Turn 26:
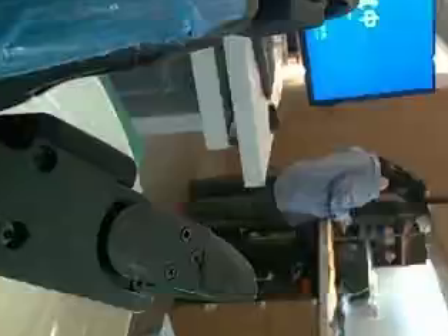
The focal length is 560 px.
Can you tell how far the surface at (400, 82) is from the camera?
1.50 m.
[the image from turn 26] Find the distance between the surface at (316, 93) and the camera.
1.54 m.
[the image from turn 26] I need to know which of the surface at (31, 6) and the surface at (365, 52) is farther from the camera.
The surface at (365, 52).
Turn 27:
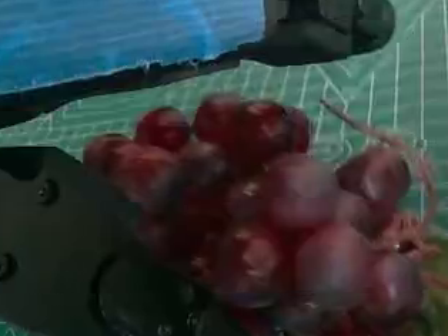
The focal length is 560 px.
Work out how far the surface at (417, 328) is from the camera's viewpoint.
0.13 m.
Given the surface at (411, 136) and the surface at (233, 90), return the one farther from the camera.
The surface at (233, 90).
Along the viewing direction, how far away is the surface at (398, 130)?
0.19 m.
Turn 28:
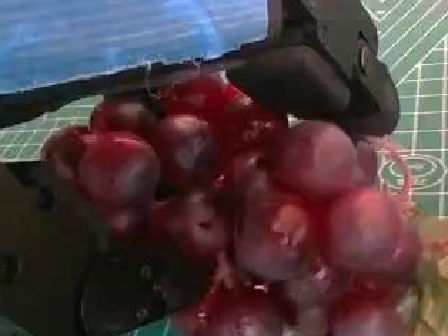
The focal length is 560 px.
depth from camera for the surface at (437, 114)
0.19 m.
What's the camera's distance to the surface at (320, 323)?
0.12 m.
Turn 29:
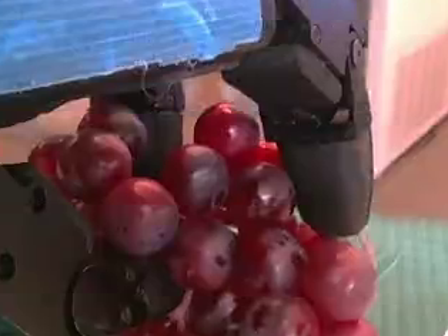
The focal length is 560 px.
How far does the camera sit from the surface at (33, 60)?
0.06 m.
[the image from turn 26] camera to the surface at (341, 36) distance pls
1.42 m.
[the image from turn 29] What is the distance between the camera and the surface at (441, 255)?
0.32 m.
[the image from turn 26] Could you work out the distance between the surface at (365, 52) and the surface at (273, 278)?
1.75 m.
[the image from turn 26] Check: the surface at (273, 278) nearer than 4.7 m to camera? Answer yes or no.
Yes.
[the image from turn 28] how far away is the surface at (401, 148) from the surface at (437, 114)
0.02 m.
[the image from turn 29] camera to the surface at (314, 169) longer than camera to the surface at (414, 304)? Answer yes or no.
No.
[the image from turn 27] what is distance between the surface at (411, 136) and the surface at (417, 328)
0.08 m.
